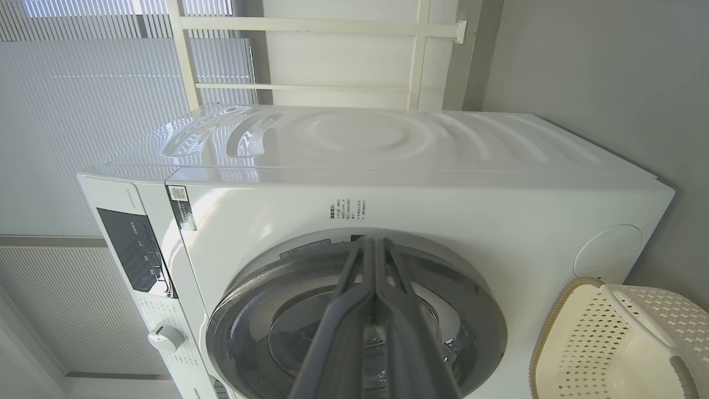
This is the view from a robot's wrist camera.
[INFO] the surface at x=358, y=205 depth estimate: 0.39 m
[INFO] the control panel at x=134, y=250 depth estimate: 0.43 m
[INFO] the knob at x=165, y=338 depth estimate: 0.49 m
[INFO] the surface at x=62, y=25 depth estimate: 1.08 m
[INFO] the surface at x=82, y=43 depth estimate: 1.12 m
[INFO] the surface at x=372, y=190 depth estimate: 0.37 m
